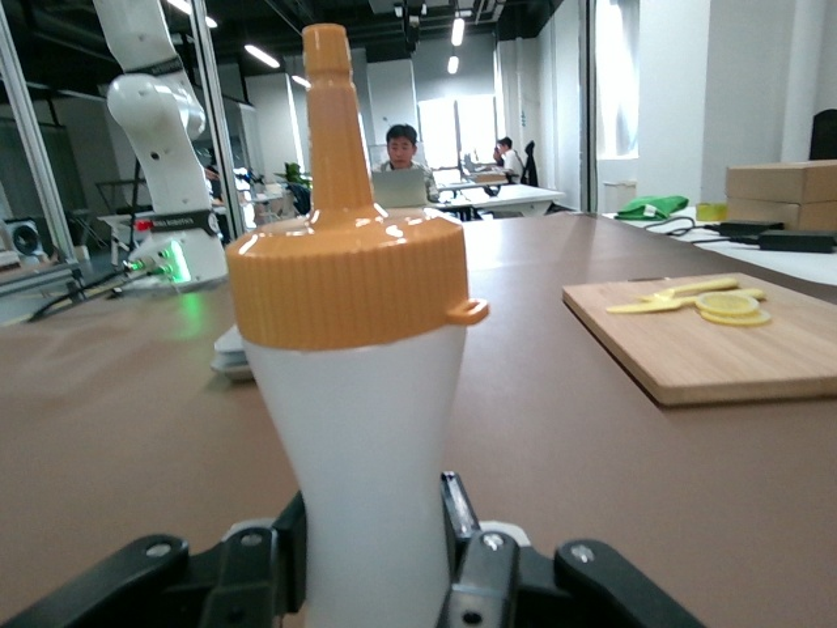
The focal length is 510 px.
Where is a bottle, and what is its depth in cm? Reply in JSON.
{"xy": [356, 310], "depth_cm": 8.8}
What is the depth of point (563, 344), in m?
0.52
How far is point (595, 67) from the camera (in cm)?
148.1
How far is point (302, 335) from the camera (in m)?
0.09
